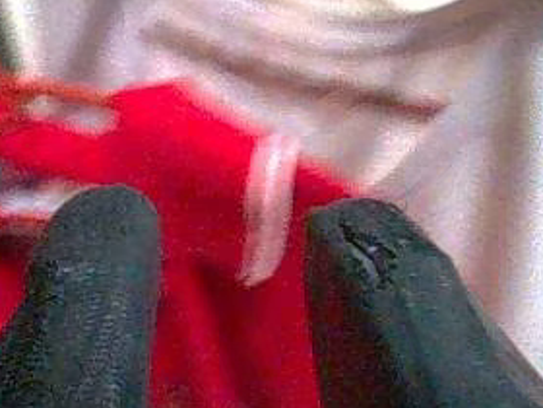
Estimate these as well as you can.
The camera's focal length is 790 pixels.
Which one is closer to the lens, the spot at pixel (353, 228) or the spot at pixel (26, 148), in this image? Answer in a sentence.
Of the spot at pixel (353, 228) and the spot at pixel (26, 148), the shallower in depth is the spot at pixel (353, 228).
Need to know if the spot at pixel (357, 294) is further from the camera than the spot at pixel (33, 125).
no
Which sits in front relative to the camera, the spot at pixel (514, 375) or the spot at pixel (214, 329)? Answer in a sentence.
The nearer to the camera, of the spot at pixel (514, 375) and the spot at pixel (214, 329), is the spot at pixel (514, 375).
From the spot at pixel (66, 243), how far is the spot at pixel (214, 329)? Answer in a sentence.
Between the spot at pixel (66, 243) and the spot at pixel (214, 329), the distance is 9.4 in.
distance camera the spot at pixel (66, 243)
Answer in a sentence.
Looking through the camera, the spot at pixel (66, 243) is about 3.1 in away.
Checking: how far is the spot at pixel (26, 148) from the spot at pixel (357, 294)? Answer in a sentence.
Measured point to point, the spot at pixel (26, 148) and the spot at pixel (357, 294) are 10.3 in apart.
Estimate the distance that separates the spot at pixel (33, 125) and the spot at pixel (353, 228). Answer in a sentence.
distance from the spot at pixel (33, 125) to the spot at pixel (353, 228) is roughly 9.9 in
